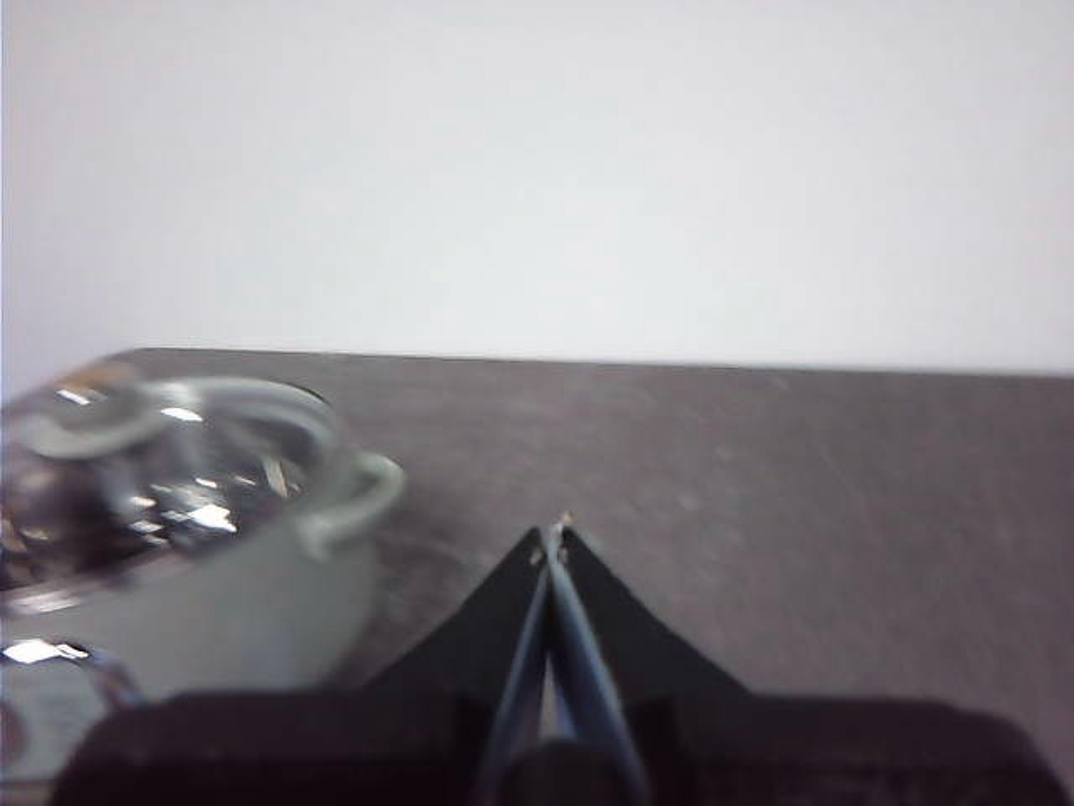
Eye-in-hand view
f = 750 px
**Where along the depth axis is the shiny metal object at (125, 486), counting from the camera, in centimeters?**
48.4 cm or so.

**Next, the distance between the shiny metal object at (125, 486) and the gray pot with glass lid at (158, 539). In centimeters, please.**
roughly 4.5 cm

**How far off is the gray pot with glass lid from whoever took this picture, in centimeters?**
50.5 cm or so.

